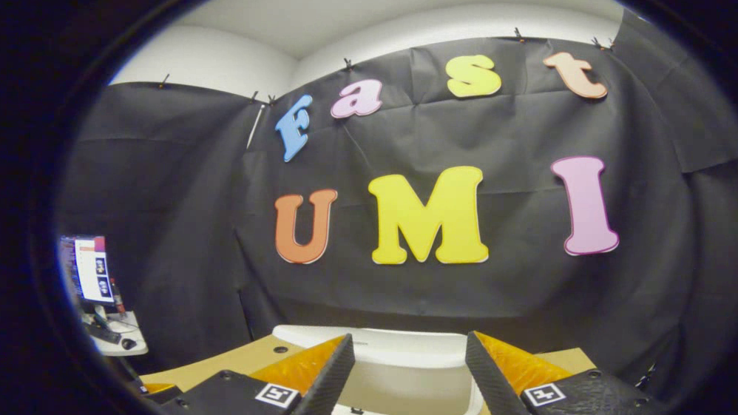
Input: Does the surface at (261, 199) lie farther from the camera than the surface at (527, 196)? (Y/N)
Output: Y.
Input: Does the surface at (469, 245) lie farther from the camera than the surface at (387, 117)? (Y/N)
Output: N.
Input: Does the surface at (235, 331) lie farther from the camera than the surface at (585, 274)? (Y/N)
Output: Y.
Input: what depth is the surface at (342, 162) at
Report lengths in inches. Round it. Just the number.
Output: 33
